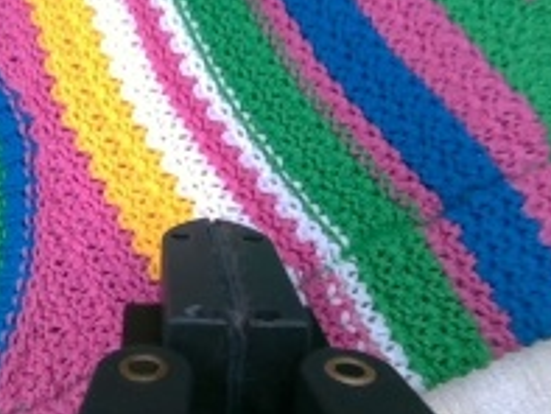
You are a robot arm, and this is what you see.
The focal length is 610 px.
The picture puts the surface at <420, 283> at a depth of 0.121 metres.
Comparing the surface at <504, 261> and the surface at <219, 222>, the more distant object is the surface at <504, 261>.
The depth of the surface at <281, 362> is 0.073 metres.
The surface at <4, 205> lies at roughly 0.117 metres from the camera.
